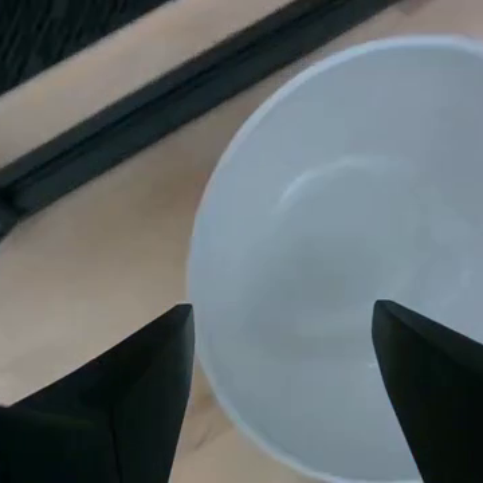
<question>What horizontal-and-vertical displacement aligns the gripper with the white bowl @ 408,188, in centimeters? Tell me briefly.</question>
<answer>6.6 centimeters right and 1.2 centimeters up, then it's aligned.</answer>
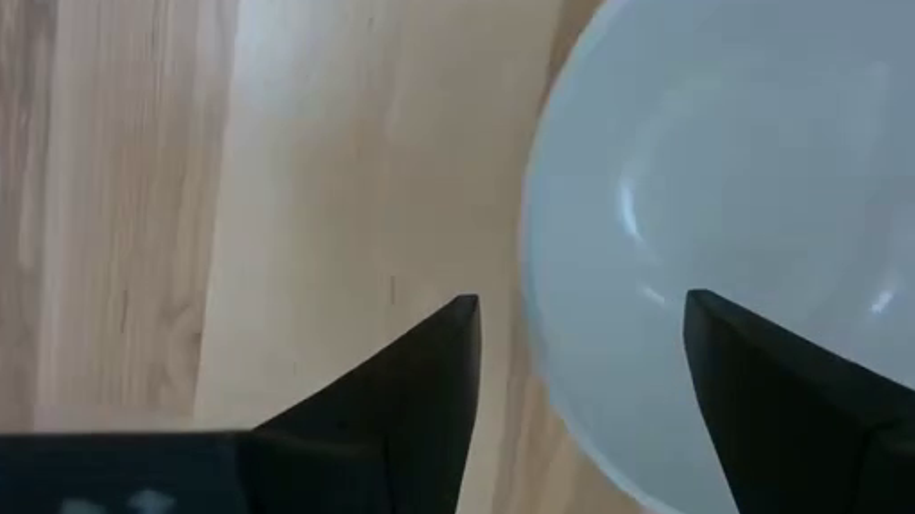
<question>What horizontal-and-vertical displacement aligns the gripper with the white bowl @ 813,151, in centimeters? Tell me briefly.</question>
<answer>7.9 centimeters right and 1.3 centimeters up, then it's aligned.</answer>
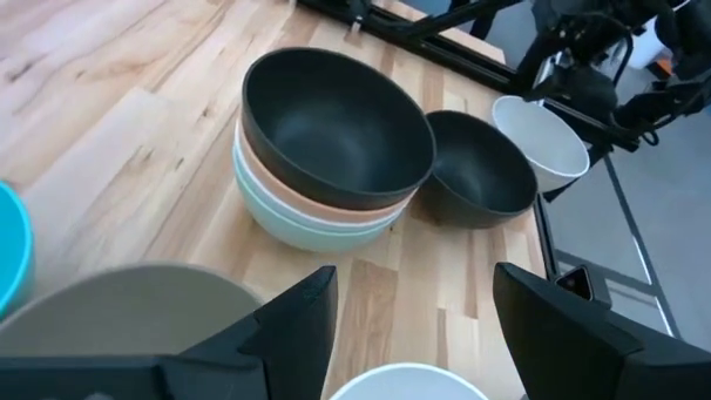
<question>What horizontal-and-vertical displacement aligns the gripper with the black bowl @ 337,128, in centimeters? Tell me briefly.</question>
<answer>4.9 centimeters left and 1.1 centimeters up, then it's aligned.</answer>
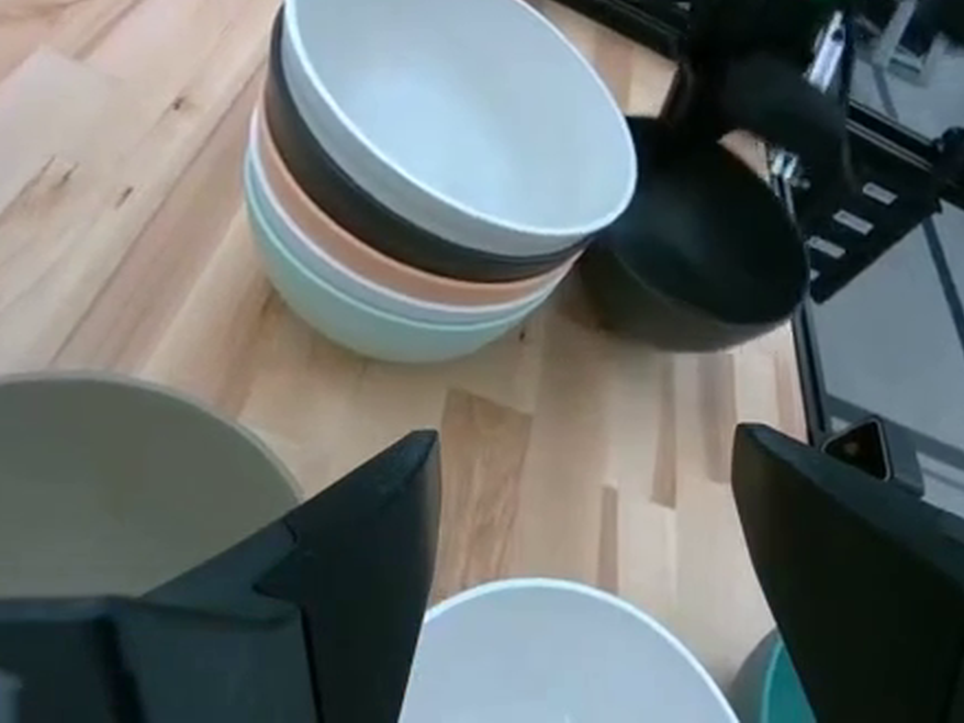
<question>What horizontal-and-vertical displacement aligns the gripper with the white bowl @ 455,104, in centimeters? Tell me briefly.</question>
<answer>4.1 centimeters left and 4.2 centimeters up, then it's aligned.</answer>
